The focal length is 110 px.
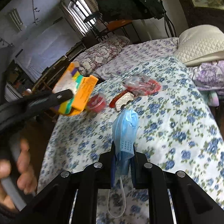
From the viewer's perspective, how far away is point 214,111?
392 millimetres

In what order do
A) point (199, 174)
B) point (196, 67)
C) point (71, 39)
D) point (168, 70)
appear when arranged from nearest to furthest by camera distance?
point (199, 174) → point (168, 70) → point (196, 67) → point (71, 39)

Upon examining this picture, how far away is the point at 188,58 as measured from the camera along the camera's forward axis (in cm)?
34.0

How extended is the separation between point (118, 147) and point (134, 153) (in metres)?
0.015

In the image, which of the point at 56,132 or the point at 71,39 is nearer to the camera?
the point at 56,132

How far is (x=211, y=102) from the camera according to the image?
31.1 centimetres

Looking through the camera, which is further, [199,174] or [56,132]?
[56,132]

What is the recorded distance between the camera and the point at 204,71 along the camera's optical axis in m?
0.279

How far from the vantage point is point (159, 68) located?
27.5 cm

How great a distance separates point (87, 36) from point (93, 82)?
3.095 m

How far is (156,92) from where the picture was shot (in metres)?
0.221

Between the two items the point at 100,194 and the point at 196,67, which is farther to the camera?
the point at 196,67

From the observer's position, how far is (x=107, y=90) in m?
0.340

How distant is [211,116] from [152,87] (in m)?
0.136

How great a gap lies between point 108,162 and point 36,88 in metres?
1.958

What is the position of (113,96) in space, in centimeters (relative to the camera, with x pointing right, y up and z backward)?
(0.4, 4.4, -30.3)

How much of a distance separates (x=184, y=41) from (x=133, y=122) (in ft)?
2.381

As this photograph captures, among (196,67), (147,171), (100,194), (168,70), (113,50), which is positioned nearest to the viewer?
(147,171)

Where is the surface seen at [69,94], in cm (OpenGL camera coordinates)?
(-7.0, 2.9, -16.9)

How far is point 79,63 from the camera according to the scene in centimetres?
114.6

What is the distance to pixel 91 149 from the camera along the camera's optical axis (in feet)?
0.721

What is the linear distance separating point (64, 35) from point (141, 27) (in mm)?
2463

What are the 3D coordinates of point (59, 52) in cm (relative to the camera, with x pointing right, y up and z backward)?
(-157.7, 173.6, -254.2)
